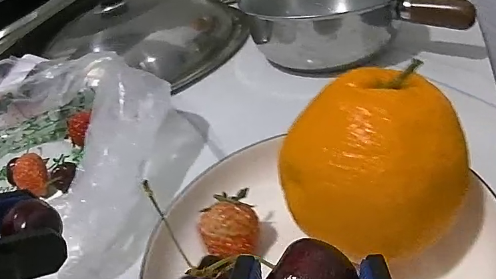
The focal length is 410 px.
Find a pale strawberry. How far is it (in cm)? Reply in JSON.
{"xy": [229, 226], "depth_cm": 20.7}
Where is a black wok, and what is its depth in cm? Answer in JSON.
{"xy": [1, 3], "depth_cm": 52.6}
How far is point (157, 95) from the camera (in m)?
0.289
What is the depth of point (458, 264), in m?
0.199
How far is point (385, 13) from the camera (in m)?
0.346
